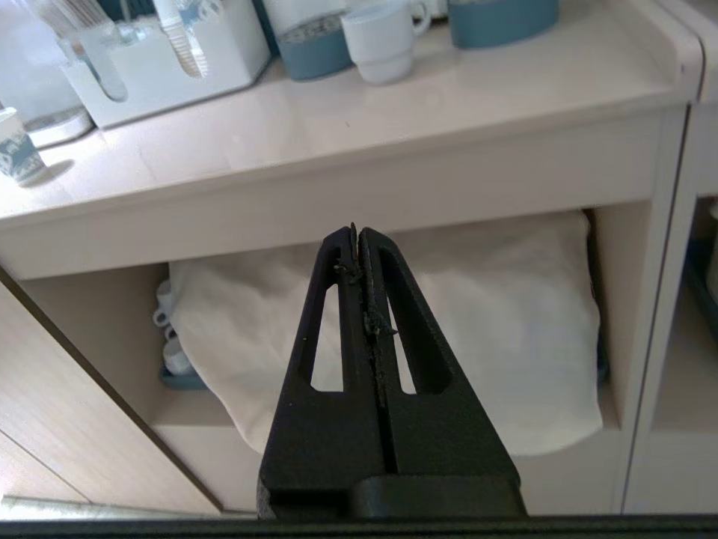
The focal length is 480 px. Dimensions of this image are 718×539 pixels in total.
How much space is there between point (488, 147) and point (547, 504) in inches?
27.74

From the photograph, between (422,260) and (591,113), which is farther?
(422,260)

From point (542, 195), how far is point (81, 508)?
1.394m

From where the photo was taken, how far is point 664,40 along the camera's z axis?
395 millimetres

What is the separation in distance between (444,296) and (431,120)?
31.1 centimetres

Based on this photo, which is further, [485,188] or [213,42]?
[213,42]

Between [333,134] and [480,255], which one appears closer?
[333,134]

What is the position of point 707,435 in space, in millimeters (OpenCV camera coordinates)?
(458, 218, 676)

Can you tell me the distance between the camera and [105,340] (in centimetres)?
82.5

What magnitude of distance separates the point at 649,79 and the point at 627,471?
60.5 cm

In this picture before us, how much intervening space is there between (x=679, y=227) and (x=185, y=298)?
0.747 m

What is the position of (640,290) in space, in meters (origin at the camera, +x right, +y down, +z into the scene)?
(0.296, 0.022, 0.538)

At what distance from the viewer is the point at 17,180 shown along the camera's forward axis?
2.096 feet

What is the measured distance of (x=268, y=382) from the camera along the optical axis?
84.9 cm

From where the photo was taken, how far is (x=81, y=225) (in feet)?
1.851

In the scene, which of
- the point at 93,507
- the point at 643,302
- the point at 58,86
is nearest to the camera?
the point at 643,302

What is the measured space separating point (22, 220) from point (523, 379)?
2.342ft

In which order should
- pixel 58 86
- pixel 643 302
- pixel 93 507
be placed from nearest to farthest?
pixel 643 302 < pixel 58 86 < pixel 93 507

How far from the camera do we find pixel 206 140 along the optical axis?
22.72 inches

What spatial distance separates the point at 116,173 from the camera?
0.576 m

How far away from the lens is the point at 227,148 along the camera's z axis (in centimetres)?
53.6

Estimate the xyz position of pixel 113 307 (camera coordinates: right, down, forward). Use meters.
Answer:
(-0.451, 0.069, 0.853)

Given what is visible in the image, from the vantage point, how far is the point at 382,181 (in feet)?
1.546
